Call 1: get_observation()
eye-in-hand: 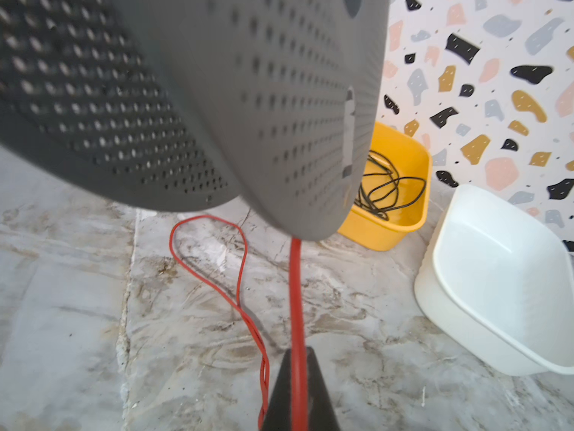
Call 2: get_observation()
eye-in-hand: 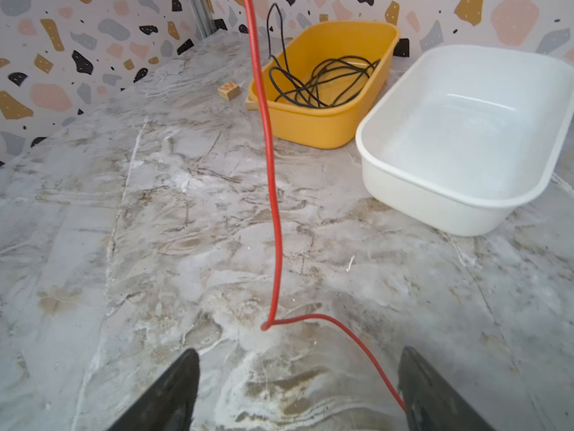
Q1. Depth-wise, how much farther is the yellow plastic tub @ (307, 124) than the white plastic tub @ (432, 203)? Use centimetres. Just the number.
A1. 9.9

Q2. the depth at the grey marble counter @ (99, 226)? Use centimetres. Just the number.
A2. 34.6

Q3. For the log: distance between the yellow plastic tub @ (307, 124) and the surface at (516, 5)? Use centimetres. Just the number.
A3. 34.6

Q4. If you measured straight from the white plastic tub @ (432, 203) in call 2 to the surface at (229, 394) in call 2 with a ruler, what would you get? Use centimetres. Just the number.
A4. 22.7

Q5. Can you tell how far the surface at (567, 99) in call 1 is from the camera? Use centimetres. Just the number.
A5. 37.0

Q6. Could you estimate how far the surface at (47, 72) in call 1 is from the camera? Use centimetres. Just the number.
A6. 6.6

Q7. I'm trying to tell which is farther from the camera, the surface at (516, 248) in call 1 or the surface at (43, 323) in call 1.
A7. surface at (516, 248) in call 1

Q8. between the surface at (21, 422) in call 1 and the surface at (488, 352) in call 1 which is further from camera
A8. surface at (488, 352) in call 1

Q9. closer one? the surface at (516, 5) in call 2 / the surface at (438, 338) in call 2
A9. surface at (438, 338) in call 2

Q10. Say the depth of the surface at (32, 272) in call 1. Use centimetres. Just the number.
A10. 25.5

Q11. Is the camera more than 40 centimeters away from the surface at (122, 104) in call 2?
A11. Yes

